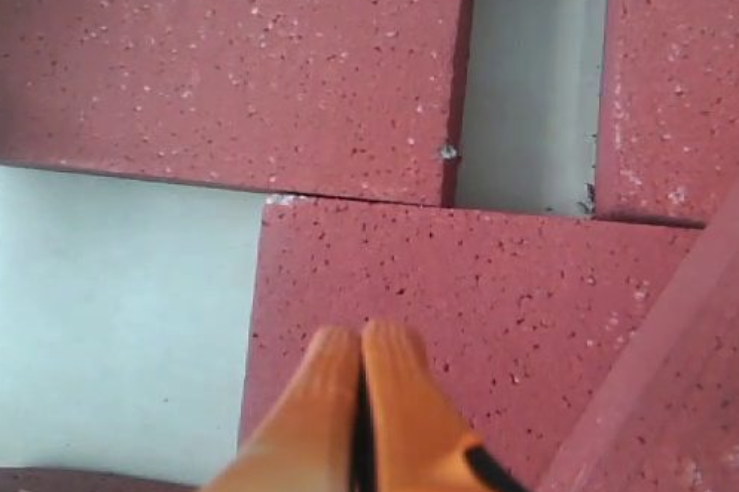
Check whether the flat speckled brick at (488, 292) sits less than 8 in away from the jaw tips. Reply YES or NO.
Answer:
YES
